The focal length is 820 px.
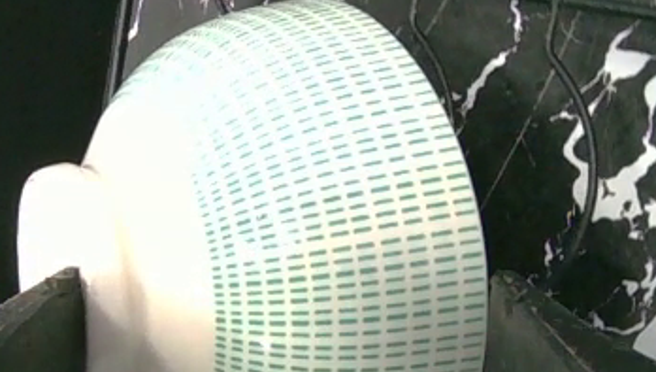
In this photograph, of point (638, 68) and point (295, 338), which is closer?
point (295, 338)

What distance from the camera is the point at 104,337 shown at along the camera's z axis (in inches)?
5.45

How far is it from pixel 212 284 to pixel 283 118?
30 mm

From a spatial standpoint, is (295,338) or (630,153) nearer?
(295,338)

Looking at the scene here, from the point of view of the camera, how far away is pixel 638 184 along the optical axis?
7.18 inches

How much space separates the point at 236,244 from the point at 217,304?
0.41 inches

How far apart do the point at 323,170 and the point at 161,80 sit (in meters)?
0.037

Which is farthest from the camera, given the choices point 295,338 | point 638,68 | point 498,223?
point 498,223

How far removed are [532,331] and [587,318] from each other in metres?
0.083

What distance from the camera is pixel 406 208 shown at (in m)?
0.136

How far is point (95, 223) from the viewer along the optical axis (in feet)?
0.460

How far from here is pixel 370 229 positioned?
13.4cm

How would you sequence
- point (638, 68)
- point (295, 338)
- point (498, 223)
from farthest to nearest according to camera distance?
1. point (498, 223)
2. point (638, 68)
3. point (295, 338)

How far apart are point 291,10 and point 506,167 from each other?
7.2 cm

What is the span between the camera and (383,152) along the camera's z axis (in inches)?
5.43

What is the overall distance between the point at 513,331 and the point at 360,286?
0.082ft

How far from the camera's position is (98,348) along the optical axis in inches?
5.47

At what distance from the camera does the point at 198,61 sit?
0.494 feet

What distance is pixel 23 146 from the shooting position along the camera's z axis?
239 millimetres

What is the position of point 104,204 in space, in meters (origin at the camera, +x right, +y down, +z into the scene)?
(-0.039, 0.003, 0.142)

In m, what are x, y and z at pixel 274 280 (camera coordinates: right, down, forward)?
(-0.009, 0.015, 0.132)

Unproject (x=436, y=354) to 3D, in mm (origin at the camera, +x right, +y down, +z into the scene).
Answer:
(18, 28, 136)

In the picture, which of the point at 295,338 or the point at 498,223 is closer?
the point at 295,338
